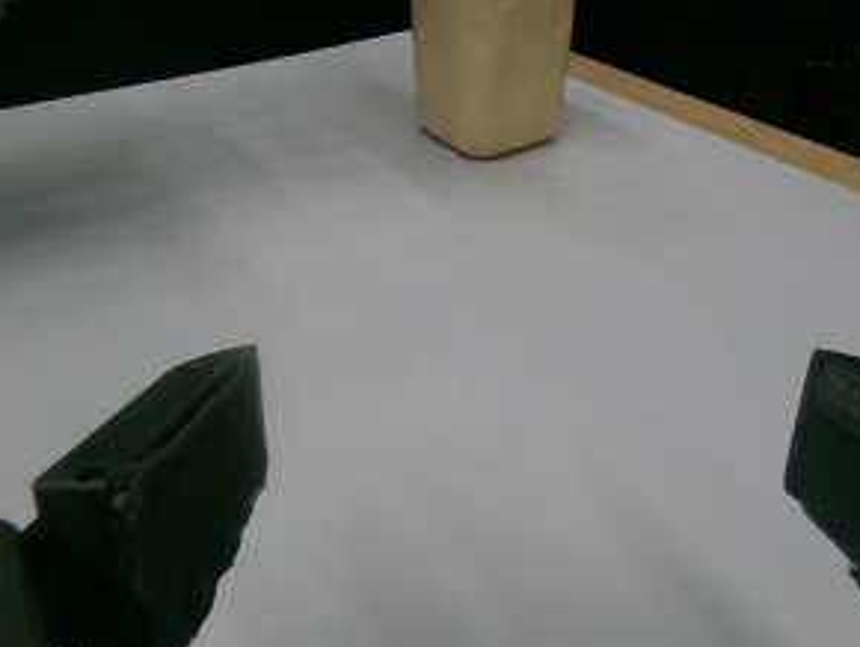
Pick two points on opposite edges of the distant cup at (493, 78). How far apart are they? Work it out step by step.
Physical size ≈ 9.6 cm
Edges: (416, 78), (564, 78)
Size in pixels = 564 - 416 = 148 px
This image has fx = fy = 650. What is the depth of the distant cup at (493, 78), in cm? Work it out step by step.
Distance from the camera = focal length × physical size / size in pixels = 650 × 9.6 / 148 = 42.2 cm
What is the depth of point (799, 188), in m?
0.400
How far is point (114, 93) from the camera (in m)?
0.527
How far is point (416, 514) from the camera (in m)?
0.223
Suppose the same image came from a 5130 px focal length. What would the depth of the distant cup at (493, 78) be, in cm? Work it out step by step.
Distance from the camera = focal length × physical size / size in pixels = 5130 × 9.6 / 148 = 332.8 cm
